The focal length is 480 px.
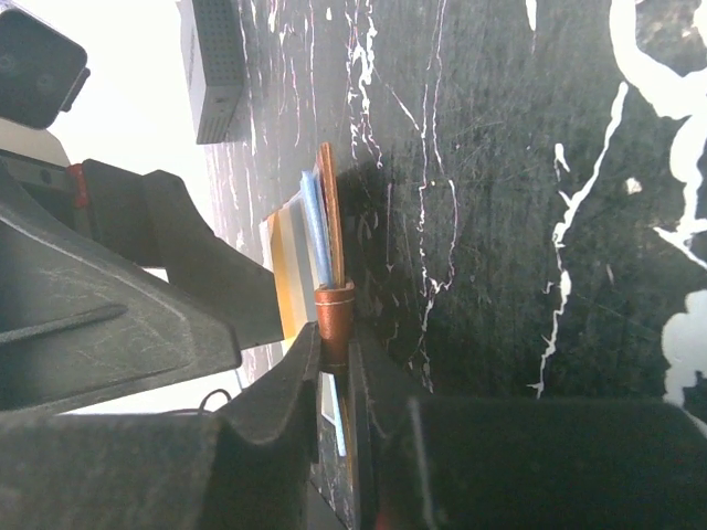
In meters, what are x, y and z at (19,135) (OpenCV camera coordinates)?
(-0.140, -0.054, 0.196)

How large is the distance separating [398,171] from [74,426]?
0.383 ft

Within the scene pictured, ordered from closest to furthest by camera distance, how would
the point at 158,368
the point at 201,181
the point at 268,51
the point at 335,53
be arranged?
the point at 158,368
the point at 335,53
the point at 268,51
the point at 201,181

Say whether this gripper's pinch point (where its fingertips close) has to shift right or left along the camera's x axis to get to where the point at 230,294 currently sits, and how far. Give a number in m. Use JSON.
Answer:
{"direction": "left", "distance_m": 0.048}

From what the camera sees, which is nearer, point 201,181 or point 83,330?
point 83,330

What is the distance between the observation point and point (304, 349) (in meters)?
0.12

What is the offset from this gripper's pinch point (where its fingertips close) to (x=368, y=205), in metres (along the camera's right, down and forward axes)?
(0.016, -0.039, 0.014)

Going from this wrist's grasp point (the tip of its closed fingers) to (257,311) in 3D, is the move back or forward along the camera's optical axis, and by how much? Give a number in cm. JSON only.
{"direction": "forward", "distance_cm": 7.8}

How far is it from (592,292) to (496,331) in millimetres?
30

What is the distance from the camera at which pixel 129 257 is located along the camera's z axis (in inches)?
8.58

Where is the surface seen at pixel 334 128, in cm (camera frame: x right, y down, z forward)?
(-0.7, -5.1, 18.1)

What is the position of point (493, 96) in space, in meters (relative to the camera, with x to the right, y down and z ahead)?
(0.028, -0.034, 0.096)

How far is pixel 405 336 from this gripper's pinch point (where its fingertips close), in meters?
0.03

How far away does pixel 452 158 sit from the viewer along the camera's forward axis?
0.369ft

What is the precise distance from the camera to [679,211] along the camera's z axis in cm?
6.5

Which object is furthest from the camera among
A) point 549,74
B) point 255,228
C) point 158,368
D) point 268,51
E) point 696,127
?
point 255,228

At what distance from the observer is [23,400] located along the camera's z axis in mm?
134

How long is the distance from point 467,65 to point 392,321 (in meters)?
0.08

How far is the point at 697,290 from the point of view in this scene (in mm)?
64

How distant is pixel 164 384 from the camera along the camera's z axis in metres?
0.13

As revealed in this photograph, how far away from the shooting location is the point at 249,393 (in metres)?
0.09

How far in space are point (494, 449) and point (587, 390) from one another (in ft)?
0.21

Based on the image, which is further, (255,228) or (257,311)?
(255,228)

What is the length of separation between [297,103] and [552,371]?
0.17 metres

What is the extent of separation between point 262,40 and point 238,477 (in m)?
0.27

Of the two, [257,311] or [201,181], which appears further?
[201,181]

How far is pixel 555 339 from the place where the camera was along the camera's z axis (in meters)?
0.09
